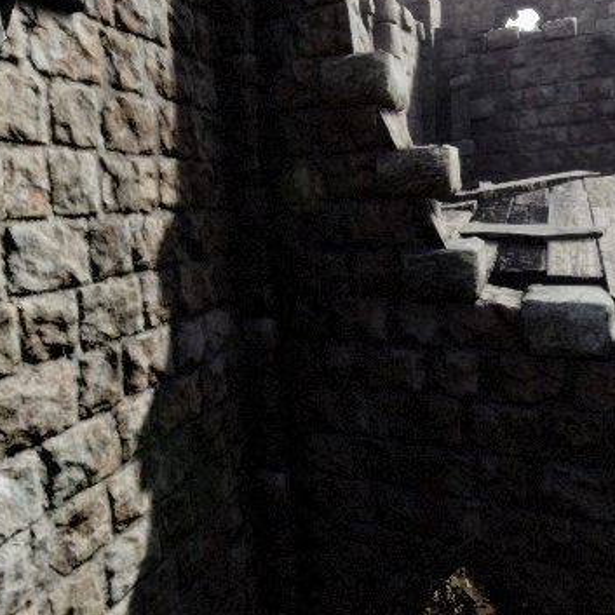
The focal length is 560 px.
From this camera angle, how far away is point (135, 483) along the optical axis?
14.3 feet

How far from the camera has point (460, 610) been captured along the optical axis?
282 inches

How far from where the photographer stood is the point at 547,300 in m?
4.89

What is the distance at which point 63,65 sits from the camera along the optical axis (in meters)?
3.54

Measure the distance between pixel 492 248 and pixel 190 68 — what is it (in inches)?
157

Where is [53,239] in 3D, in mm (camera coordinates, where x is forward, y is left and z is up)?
(3526, 1683, 452)

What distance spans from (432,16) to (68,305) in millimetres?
12857

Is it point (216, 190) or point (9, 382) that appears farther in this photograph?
point (216, 190)

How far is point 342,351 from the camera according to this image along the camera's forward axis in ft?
18.9

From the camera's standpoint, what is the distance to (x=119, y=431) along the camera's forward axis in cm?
418

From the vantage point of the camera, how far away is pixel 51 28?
3.43 metres

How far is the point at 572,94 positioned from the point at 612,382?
32.7 feet

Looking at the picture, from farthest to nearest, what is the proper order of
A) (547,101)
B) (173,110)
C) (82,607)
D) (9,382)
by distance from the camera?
(547,101) > (173,110) > (82,607) > (9,382)

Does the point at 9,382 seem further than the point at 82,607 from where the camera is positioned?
No

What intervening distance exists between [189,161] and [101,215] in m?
1.25

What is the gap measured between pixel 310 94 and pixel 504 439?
12.2 ft

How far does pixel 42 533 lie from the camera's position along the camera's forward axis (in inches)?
141

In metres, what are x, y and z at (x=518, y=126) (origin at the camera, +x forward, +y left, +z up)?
(13.07, -4.87, 4.28)

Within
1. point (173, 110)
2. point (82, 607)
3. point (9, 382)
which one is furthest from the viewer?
point (173, 110)

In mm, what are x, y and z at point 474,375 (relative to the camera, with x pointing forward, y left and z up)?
(5296, -1498, -592)

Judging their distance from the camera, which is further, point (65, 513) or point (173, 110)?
point (173, 110)

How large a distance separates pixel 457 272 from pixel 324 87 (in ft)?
7.10

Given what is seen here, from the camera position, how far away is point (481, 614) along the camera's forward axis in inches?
284
